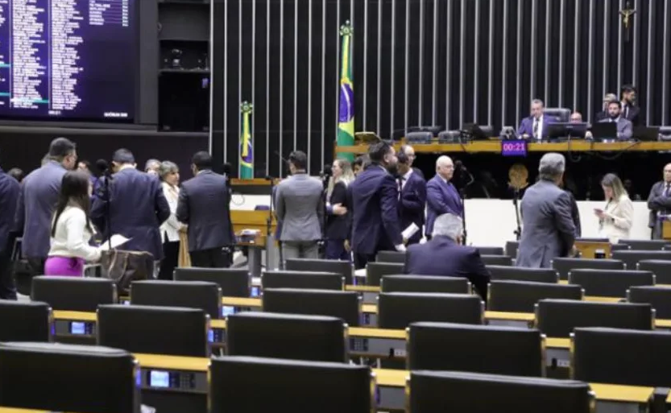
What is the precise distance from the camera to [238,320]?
152 inches

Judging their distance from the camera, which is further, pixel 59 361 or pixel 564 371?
pixel 564 371

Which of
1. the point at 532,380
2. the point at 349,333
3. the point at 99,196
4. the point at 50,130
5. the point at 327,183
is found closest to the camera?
the point at 532,380

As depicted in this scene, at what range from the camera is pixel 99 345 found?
159 inches

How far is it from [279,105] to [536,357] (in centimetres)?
1531

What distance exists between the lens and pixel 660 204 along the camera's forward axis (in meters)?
10.7

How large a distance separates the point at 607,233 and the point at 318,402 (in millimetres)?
7209

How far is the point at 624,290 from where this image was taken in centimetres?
586

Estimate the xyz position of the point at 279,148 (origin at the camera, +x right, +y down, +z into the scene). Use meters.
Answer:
(-1.01, -1.05, 18.58)

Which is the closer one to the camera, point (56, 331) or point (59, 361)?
point (59, 361)

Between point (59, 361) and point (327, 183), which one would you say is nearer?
point (59, 361)

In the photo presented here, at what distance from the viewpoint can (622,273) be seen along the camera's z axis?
583cm

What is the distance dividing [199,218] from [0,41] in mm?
7590

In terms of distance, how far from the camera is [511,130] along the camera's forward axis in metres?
12.7

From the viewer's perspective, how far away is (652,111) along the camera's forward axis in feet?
55.2

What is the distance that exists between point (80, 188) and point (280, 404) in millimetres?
3239

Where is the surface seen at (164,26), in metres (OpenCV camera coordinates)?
(-3.02, -3.18, 18.02)

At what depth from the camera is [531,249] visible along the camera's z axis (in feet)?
22.8

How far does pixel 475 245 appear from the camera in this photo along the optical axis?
11953 mm

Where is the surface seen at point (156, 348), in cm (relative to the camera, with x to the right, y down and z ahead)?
(-71, 57, 408)

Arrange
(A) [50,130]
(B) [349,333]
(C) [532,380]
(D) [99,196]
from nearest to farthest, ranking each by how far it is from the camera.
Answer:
(C) [532,380] → (B) [349,333] → (D) [99,196] → (A) [50,130]

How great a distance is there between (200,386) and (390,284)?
2023mm

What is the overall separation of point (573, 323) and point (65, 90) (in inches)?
475
